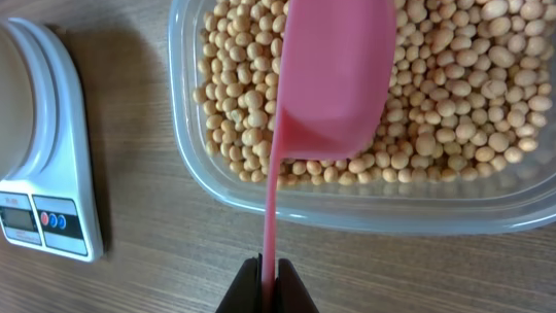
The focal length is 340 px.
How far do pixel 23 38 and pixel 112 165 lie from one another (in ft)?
0.399

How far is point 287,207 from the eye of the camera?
0.138m

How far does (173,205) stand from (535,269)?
227 mm

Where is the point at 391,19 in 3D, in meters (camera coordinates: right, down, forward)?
(0.037, -0.044, 0.108)

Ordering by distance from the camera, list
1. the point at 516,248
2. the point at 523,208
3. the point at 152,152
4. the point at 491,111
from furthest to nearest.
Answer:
1. the point at 152,152
2. the point at 516,248
3. the point at 491,111
4. the point at 523,208

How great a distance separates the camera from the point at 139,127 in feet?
0.870

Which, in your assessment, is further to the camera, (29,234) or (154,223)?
(29,234)

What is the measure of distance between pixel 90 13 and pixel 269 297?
0.971 ft

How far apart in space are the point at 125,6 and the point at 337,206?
23.5 cm

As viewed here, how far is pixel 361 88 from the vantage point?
0.105 m

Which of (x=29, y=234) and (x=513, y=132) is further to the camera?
(x=29, y=234)

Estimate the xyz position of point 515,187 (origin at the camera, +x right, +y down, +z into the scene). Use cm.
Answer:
(7.8, 1.0, 11.1)

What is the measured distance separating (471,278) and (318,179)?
0.104 m

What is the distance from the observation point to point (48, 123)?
26.1 centimetres

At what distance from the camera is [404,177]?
0.135m

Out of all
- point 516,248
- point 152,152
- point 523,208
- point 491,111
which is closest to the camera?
point 523,208

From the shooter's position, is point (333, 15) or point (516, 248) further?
point (516, 248)

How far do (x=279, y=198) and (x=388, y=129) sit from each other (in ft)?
0.175

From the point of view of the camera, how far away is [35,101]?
255 mm

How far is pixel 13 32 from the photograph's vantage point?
0.844ft

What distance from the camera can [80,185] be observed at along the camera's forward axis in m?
0.279

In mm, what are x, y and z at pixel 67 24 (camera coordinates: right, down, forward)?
(-188, -118, 289)

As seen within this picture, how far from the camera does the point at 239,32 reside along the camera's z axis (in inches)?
5.59
